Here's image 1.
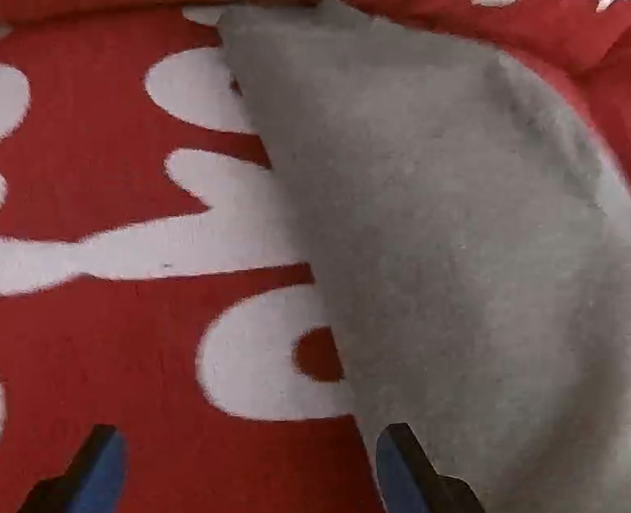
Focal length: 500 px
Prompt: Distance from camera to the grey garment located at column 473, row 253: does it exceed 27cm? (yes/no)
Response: No.

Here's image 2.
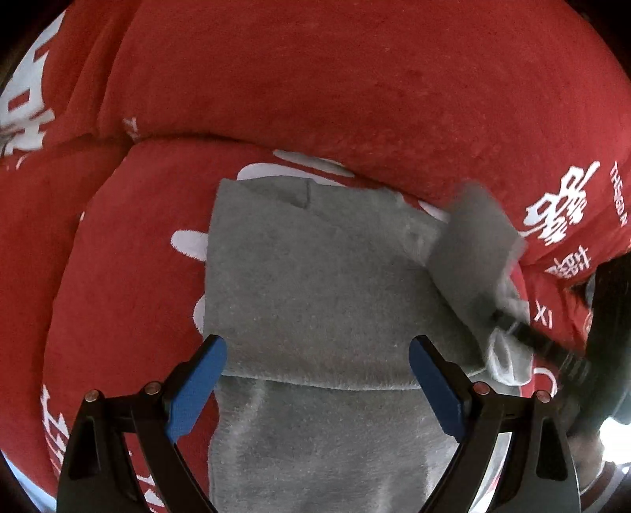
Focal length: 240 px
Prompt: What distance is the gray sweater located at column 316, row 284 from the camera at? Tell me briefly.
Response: Somewhere near 18.6cm.

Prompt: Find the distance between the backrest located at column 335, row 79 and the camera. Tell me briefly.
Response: Somewhere near 14.3cm.

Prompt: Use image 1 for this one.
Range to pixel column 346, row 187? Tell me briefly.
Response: 21.8cm or so.

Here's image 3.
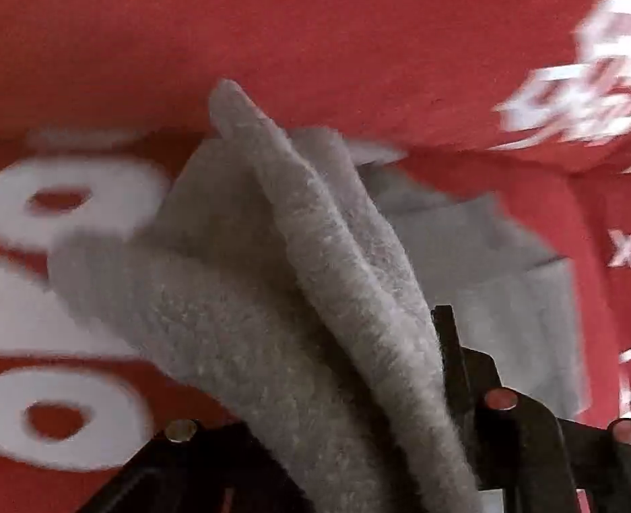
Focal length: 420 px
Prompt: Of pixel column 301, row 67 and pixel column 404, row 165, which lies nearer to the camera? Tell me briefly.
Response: Looks like pixel column 301, row 67.

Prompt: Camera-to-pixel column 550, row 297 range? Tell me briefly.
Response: Depth: 31.6cm.

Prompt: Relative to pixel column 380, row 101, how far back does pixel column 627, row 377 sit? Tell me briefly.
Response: by 16.5cm

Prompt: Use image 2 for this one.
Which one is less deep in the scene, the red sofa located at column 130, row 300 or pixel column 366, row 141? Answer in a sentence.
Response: That would be the red sofa located at column 130, row 300.

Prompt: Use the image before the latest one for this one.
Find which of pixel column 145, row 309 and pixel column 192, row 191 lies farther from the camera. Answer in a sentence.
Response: I think pixel column 192, row 191.

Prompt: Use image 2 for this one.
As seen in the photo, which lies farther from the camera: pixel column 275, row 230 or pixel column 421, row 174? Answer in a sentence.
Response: I think pixel column 421, row 174.

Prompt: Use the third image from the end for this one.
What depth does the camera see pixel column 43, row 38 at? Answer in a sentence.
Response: It's roughly 20.9cm from the lens.

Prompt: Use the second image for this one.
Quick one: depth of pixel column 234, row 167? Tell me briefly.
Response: Close to 22.2cm.

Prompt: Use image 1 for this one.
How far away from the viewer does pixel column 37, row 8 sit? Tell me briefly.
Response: Around 18.9cm.

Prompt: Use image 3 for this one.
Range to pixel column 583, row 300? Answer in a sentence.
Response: Its depth is about 37.4cm.

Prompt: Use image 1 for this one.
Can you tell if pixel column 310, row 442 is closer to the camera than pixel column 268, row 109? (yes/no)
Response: Yes.

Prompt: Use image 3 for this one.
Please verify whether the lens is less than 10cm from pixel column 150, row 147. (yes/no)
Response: No.

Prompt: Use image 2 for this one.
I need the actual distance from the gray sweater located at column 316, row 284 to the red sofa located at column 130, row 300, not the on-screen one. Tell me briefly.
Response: ~15.7cm

